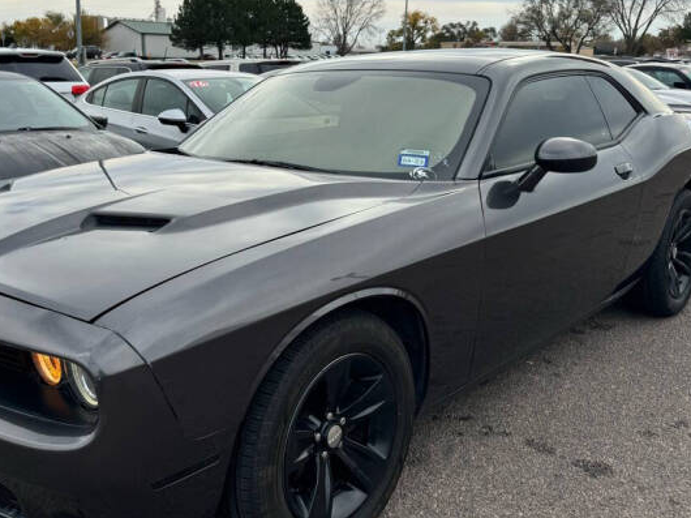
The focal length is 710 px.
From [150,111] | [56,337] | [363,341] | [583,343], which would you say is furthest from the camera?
[150,111]

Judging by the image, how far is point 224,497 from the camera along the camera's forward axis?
1.89m

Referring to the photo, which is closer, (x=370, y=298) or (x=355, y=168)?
(x=370, y=298)

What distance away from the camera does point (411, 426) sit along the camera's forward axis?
93.7 inches

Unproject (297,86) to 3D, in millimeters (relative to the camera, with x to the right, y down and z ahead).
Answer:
(-224, -806, 3308)

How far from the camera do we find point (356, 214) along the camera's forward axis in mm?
2238

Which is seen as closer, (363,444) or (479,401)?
(363,444)

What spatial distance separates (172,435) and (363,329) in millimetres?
656

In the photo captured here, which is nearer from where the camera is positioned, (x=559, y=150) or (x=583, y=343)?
(x=559, y=150)

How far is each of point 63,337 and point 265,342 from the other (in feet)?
1.62

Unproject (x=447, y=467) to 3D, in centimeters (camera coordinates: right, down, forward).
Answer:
(37, 77, 272)

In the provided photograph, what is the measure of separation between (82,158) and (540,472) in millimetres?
3529

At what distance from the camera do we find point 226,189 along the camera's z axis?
2.41m

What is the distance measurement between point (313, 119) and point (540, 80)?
3.31ft

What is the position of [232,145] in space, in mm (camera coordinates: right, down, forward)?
(-497, -500, 3098)

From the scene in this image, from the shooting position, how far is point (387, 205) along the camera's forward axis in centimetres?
234

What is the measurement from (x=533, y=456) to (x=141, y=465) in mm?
1717

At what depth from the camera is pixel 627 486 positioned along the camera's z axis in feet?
8.73

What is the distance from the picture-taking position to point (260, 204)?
7.37 feet

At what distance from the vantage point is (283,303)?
72.5 inches

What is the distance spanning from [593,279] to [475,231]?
42.7 inches

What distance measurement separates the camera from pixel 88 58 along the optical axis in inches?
2632

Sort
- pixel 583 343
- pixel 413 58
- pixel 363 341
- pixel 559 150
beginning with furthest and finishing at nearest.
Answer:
1. pixel 583 343
2. pixel 413 58
3. pixel 559 150
4. pixel 363 341
